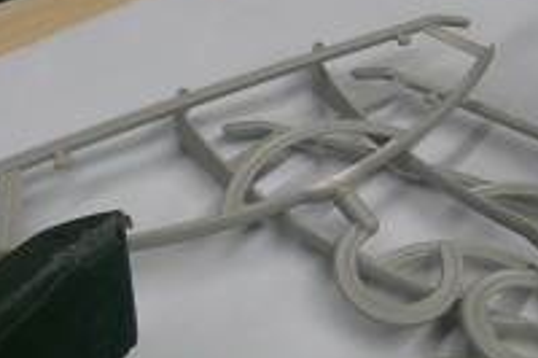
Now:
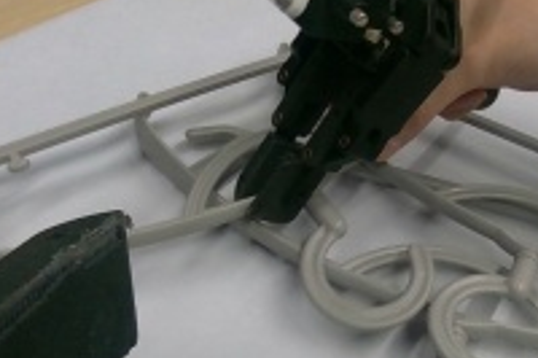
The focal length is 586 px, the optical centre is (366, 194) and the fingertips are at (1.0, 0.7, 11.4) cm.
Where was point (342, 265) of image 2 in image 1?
[376, 260]
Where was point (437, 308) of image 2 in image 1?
[469, 301]
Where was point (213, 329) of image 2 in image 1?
[251, 319]
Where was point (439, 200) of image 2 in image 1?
[471, 196]
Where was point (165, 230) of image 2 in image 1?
[201, 227]
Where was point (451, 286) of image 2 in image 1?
[483, 280]
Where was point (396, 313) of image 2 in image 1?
[427, 310]
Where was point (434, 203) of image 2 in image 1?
[465, 199]
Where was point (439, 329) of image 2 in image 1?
[472, 321]
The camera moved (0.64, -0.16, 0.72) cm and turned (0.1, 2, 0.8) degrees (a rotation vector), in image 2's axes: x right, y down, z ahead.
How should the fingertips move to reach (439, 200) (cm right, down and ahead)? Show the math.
In image 1: (471, 196)
Lens distortion: small, but the parallax is too slight for a reliable depth
Depth ≈ 34.7 cm
Right of the camera = (x - centre x) · depth / focal length = (439 - 366) · 34.7 / 586 = 4.3 cm
Down from the camera = (y - centre y) · depth / focal length = (200 - 194) · 34.7 / 586 = 0.4 cm
Offset = (right, down, depth) - fingertips = (4.3, 0.4, 34.7) - (1.0, 0.7, 11.4) = (3.3, -0.3, 23.3) cm
If I closed now, would that point be between the fingertips? no
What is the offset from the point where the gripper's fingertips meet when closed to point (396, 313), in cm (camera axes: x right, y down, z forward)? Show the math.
In image 1: (427, 310)
Lens distortion: small
Corrected for the turn = (427, 310) rotated by (-0.1, -2, -0.8) degrees = (408, 310)
Disparity in x = 408 - 396 = 12 px
Pixels from centre = 408 - 366 = 42 px
Depth = (focal length · move right - pixels from centre · move ahead) / disparity = (586 · 0.64 - 42 · 0.72) / 12 = (375.04 - 30.24) / 12 = 344.8 / 12 = 28.7 cm
Right of the camera = (x - centre x) · depth / focal length = (396 - 366) · 28.7 / 586 = 1.5 cm
Down from the camera = (y - centre y) · depth / focal length = (313 - 194) · 28.7 / 586 = 5.8 cm
Offset = (right, down, depth) - fingertips = (1.5, 5.8, 28.7) - (1.0, 0.7, 11.4) = (0.5, 5.1, 17.3) cm
If I closed now, would that point be between the fingertips? no
